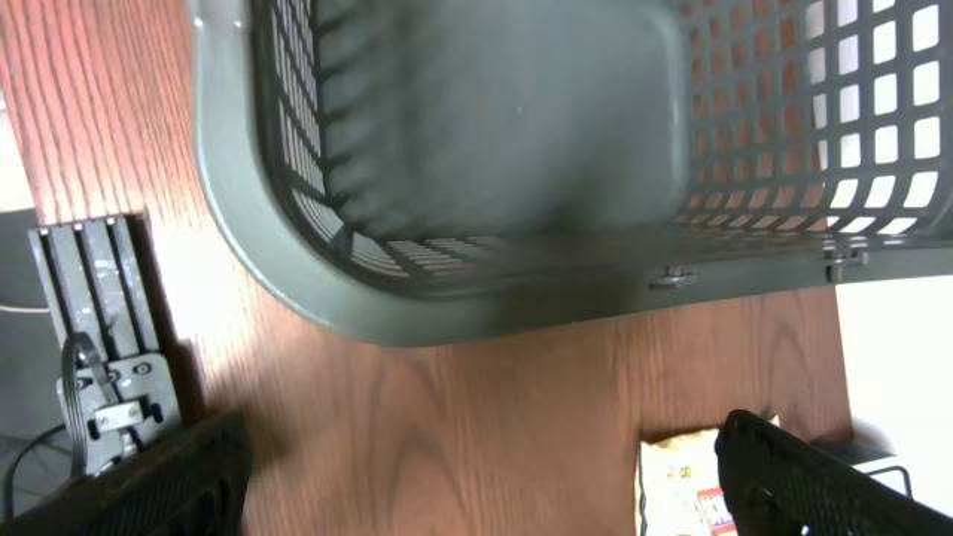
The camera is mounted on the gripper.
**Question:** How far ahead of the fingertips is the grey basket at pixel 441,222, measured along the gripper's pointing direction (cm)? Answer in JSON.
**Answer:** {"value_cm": 32.1}

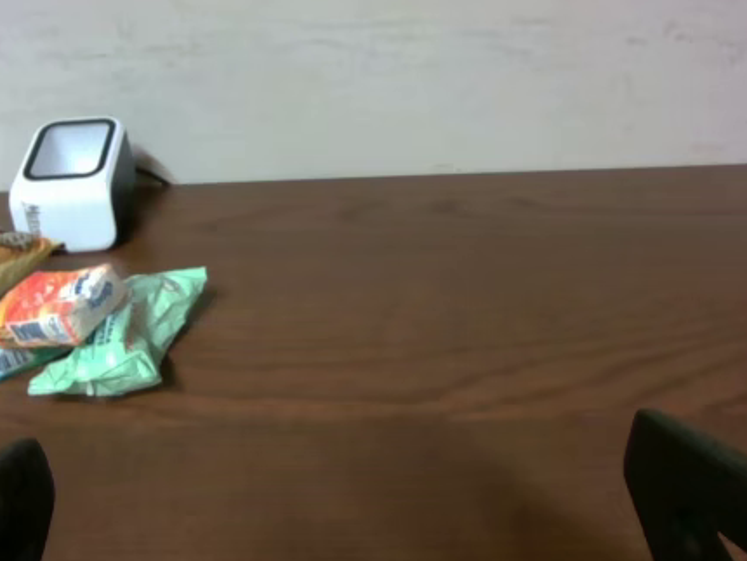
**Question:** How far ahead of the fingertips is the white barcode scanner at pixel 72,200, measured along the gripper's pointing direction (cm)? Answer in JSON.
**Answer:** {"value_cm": 37.8}

